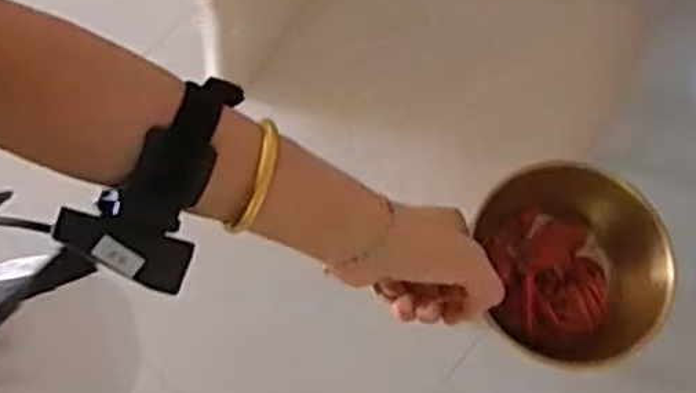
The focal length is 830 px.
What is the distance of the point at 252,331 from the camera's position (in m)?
1.55

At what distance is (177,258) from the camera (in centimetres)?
42.4

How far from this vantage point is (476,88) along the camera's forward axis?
1056 millimetres

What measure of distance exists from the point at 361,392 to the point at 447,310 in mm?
1106

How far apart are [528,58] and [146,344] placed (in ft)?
2.77

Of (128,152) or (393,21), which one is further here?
(393,21)

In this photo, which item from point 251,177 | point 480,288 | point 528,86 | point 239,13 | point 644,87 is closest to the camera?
point 251,177

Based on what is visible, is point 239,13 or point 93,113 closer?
point 93,113

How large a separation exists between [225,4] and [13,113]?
568mm

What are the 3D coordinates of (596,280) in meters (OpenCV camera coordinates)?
(0.170, 0.057, 0.568)

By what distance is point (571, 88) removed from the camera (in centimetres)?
106.3

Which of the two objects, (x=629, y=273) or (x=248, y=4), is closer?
(x=629, y=273)

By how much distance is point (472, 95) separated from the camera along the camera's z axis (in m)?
1.05

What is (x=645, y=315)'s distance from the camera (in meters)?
0.53

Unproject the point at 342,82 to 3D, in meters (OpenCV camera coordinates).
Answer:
(-0.007, -0.146, 1.061)

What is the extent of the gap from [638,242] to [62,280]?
1.477 feet

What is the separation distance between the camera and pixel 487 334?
155.5 centimetres

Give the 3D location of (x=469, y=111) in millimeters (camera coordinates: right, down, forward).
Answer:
(153, -108, 1050)

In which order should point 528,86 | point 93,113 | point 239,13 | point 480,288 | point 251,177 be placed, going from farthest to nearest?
1. point 528,86
2. point 239,13
3. point 480,288
4. point 251,177
5. point 93,113

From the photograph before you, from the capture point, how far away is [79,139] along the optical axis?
1.278 ft

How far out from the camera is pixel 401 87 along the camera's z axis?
3.478ft

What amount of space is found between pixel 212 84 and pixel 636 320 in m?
0.31

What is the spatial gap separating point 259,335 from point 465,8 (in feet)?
2.46
